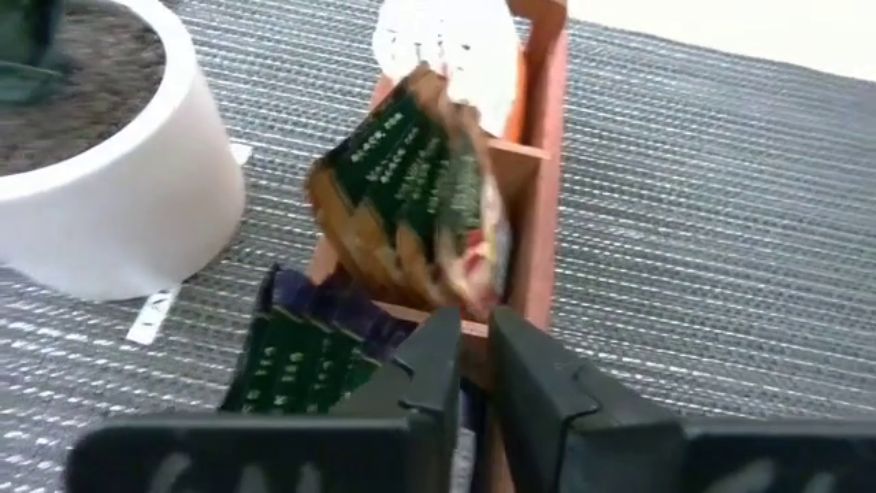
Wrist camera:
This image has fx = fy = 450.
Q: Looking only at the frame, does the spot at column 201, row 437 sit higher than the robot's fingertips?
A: No.
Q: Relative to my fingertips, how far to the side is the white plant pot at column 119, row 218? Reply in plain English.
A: I'd say 11.2 centimeters to the left.
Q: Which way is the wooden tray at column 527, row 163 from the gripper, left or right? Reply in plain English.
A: I'd say right.
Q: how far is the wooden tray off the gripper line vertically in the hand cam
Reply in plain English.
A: It's 2.8 centimeters up.
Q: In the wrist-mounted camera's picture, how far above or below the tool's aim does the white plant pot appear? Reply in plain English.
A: Should be 1.8 centimeters up.
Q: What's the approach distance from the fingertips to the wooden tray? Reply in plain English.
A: About 7.9 centimeters along the axis.
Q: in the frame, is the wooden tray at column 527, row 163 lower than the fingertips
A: No.
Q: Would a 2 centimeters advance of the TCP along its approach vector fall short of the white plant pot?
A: Yes.
